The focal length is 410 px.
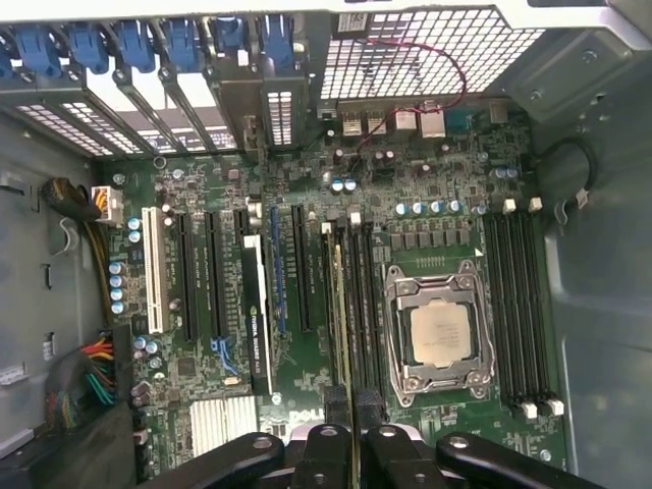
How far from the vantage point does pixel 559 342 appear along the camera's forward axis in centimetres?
29.9

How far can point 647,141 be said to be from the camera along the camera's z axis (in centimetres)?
21.5

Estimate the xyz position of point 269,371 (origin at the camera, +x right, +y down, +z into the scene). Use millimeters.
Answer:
(-30, 66, 220)

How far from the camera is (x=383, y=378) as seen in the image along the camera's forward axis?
291 millimetres

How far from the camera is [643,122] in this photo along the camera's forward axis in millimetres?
215

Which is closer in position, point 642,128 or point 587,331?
point 642,128

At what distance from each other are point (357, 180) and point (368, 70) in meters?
0.087

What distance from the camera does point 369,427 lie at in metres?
0.124

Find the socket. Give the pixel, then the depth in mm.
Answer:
(441, 330), 291 mm

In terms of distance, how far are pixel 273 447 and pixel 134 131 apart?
0.685ft

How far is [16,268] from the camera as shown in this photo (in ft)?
0.655

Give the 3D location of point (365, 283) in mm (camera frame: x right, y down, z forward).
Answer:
(30, 24, 293)

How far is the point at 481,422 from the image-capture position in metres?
0.295

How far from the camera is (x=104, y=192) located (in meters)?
0.262

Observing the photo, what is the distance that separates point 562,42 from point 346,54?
4.33 inches

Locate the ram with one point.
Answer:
(340, 326)

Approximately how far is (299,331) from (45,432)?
155mm

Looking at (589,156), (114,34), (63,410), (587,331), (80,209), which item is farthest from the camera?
(587,331)

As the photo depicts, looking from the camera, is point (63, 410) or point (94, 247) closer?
point (63, 410)
